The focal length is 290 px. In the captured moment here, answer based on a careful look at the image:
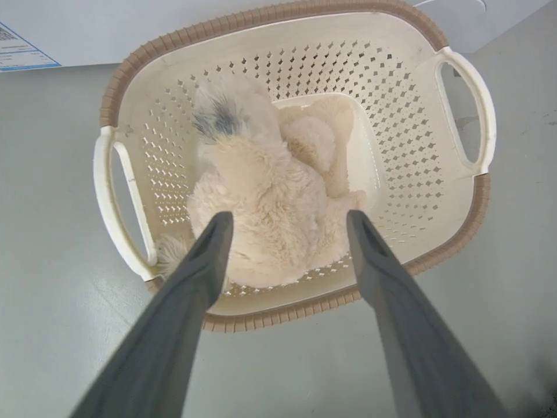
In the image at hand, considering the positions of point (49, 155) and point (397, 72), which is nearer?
point (397, 72)

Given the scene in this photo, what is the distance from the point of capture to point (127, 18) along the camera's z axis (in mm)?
264

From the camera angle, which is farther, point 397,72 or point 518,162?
point 518,162

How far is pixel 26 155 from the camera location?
35.8 cm

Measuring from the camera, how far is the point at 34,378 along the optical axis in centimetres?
35.9

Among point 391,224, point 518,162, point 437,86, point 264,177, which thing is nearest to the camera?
point 264,177

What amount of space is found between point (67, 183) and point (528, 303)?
665mm

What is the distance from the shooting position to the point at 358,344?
37.7 centimetres

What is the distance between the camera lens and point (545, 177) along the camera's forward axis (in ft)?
1.332

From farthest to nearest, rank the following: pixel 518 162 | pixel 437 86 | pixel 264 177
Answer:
1. pixel 518 162
2. pixel 437 86
3. pixel 264 177

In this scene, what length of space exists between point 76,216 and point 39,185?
60mm

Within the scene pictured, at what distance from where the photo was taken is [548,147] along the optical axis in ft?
1.339

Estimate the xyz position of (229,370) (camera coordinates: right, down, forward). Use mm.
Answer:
(-64, 206, 367)

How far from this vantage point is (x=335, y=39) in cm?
26.4

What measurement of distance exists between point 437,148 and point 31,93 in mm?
486

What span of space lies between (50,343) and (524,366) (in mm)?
656

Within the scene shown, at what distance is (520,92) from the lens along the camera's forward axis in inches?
15.96

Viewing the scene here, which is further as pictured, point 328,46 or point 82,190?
point 82,190

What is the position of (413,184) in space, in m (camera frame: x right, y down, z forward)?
(0.156, -0.028, 0.321)

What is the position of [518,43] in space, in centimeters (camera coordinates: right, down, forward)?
(38.2, -26.5, 40.5)

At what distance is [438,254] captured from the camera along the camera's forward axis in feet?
0.762

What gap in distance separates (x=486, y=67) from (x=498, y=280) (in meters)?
0.326

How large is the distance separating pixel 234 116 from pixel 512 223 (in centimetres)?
45.2
